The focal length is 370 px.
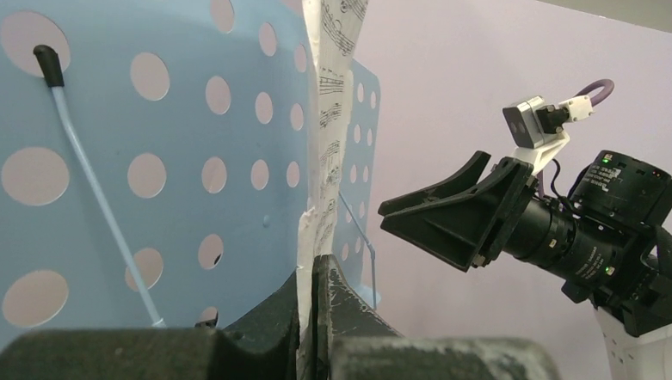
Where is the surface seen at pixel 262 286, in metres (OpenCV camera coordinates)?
(-0.048, 0.064, 0.244)

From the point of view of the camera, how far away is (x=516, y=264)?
2.288 ft

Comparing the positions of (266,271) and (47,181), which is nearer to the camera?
(47,181)

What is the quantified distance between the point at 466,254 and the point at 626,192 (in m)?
0.141

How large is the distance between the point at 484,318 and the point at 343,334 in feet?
2.463

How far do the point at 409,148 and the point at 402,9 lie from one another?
10.24 inches

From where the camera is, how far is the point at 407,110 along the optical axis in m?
0.723

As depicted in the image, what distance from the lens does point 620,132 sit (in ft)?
2.083

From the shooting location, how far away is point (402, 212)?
1.031ft

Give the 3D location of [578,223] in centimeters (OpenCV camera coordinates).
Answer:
(20.4, 2.9, 30.6)

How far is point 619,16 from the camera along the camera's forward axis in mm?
641

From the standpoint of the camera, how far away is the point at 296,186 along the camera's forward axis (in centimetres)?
26.3

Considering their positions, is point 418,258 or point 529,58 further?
point 418,258

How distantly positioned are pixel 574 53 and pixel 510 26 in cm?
11.8

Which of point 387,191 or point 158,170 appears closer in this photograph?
point 158,170

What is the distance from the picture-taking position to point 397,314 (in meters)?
0.787

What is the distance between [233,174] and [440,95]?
0.581 metres

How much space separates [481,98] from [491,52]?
82 mm

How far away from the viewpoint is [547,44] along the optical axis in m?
0.647

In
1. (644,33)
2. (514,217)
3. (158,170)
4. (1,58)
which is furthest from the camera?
(644,33)

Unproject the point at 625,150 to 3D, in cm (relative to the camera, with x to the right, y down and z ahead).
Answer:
(50.6, -6.8, 63.7)

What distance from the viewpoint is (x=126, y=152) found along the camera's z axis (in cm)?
15.4

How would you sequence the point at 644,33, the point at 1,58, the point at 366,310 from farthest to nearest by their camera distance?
the point at 644,33 > the point at 1,58 > the point at 366,310
